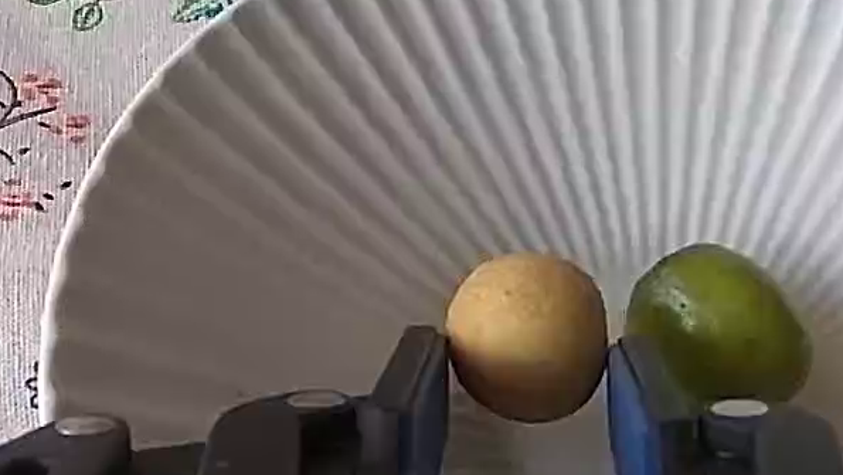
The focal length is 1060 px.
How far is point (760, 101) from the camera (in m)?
0.221
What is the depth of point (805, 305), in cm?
20.5
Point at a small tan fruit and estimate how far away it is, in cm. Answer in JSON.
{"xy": [529, 335], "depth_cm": 14.7}
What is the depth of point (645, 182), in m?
0.212
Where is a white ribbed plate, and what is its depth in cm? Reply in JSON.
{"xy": [417, 56], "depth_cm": 20.1}
